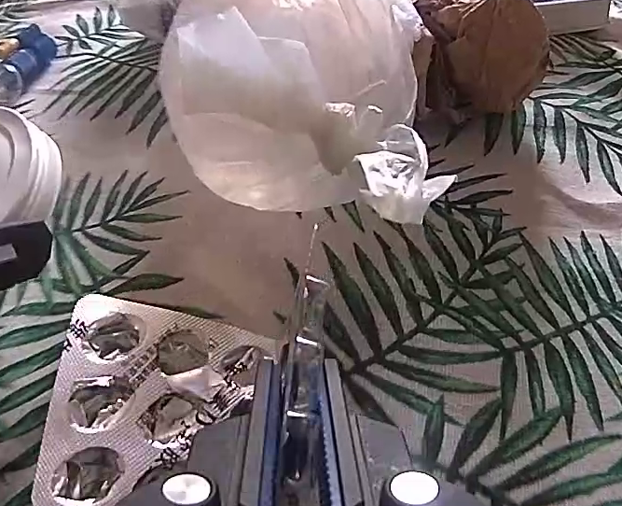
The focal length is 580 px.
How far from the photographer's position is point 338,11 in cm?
17.2

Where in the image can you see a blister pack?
(145, 403)

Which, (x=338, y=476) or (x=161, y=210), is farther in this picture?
(x=161, y=210)

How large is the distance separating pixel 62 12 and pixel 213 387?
0.349m

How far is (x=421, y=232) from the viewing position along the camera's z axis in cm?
20.7

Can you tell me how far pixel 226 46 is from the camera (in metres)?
0.157

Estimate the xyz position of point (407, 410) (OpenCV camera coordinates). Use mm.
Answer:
(28, 45, 161)

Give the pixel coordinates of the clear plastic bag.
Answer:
[285,105]

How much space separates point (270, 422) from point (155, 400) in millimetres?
44

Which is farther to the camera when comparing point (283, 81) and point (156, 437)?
point (283, 81)

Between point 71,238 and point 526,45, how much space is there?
20.2 cm

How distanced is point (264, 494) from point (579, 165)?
209 mm

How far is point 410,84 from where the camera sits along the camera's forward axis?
0.184 meters

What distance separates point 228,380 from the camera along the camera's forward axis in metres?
0.136

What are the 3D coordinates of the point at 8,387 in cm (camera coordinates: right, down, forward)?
(-9.8, 4.5, 16.6)

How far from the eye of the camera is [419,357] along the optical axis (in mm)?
173

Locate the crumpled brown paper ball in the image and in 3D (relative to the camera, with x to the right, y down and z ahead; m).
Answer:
(481, 58), at (0.070, -0.078, 0.218)

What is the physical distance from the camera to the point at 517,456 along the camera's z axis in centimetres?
14.9

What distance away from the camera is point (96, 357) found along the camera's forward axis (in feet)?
0.468

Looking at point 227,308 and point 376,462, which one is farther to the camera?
point 227,308
